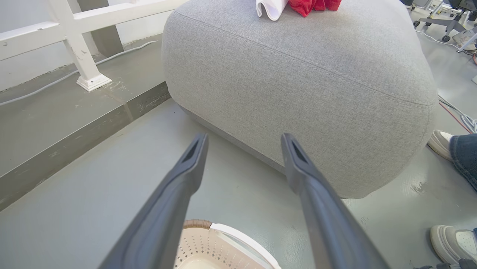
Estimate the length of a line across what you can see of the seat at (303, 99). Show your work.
Physical span ≈ 51.0 cm
Endpoints: (173, 99), (437, 99)
Apparent span = 437 − 173 = 264 px
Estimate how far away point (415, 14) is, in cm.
258.9
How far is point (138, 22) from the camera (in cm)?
76.4
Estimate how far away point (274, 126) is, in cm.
33.3
